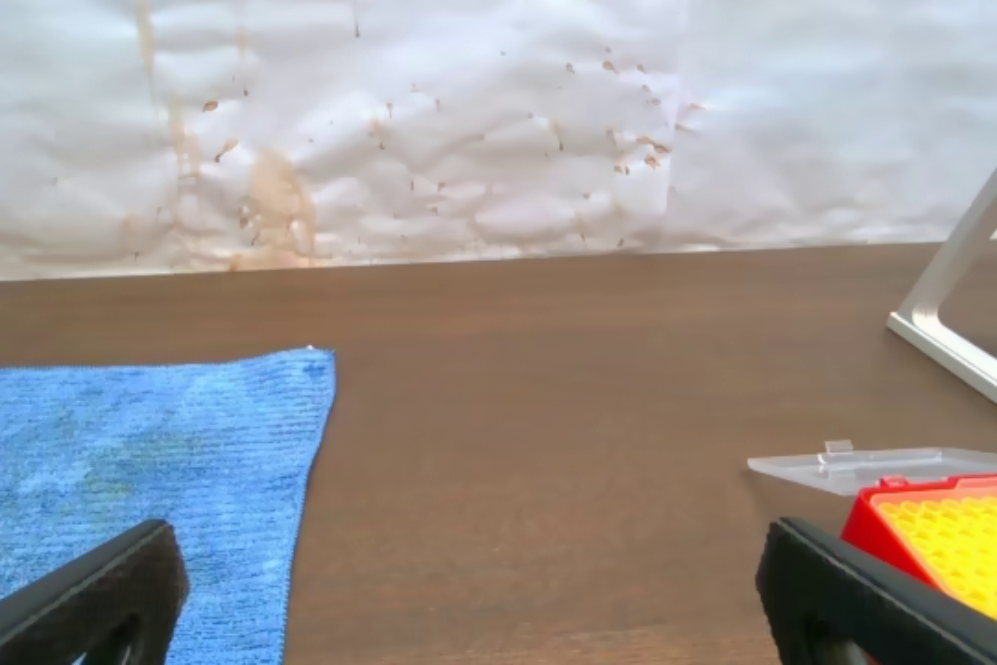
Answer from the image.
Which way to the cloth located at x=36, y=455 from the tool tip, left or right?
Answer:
Left
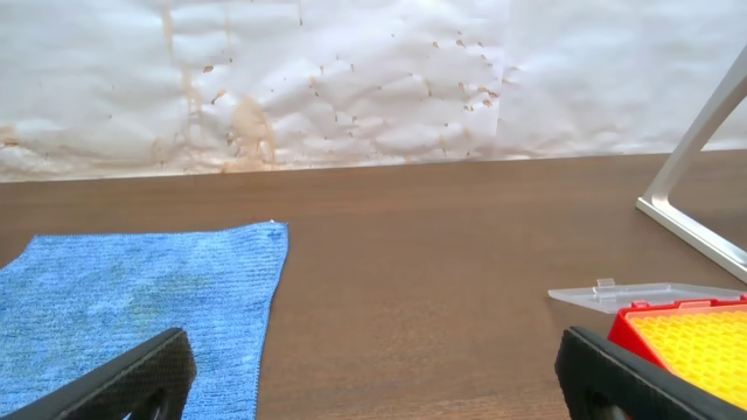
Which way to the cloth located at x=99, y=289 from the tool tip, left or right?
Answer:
Left
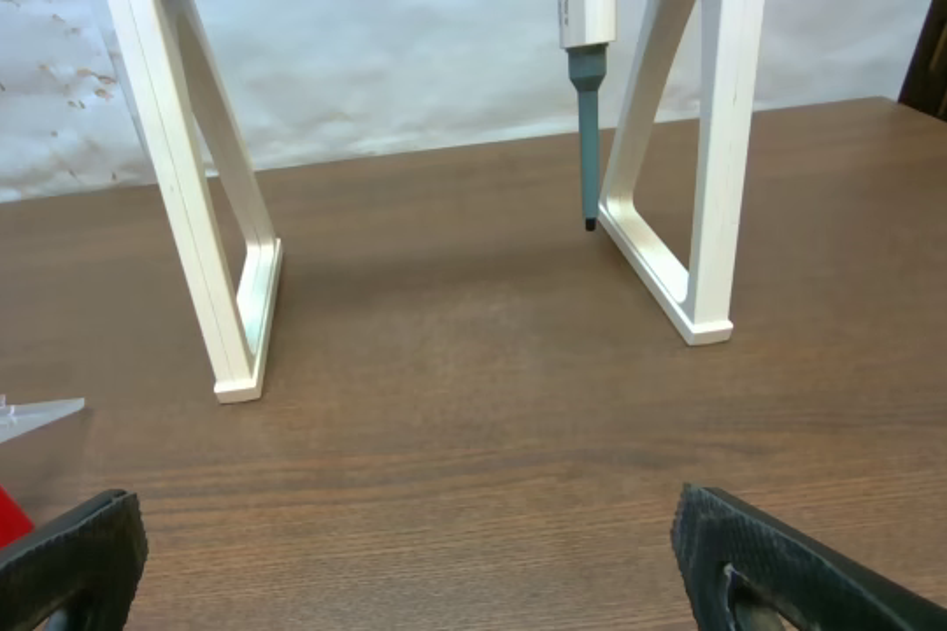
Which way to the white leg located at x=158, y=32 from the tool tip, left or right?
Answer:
Left
